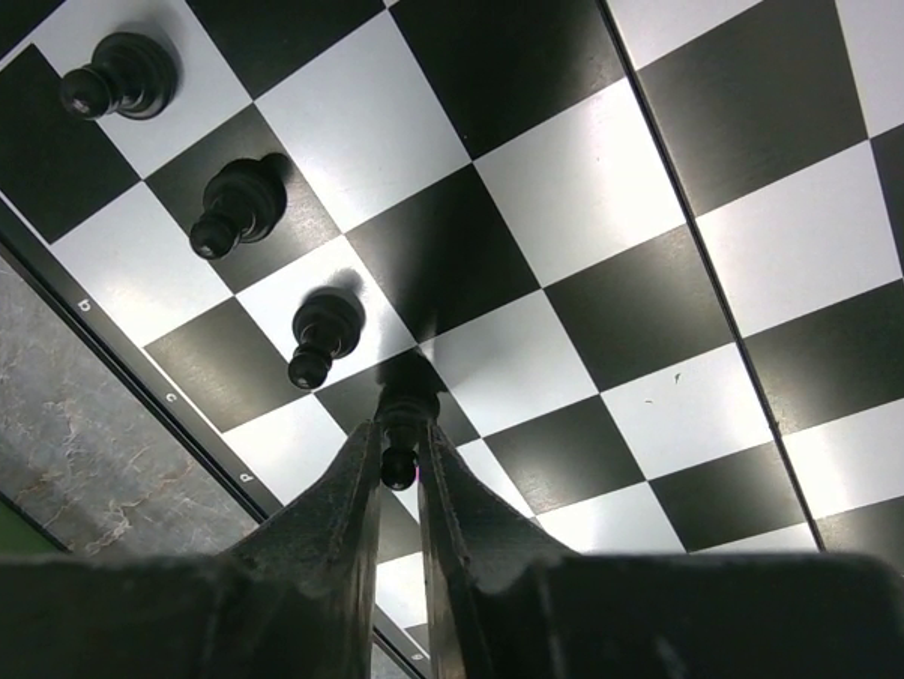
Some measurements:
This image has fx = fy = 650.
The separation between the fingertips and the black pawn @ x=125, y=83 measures 3.5 inches.
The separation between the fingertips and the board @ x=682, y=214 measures 3.0 inches.
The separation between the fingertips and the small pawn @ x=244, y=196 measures 2.5 inches.
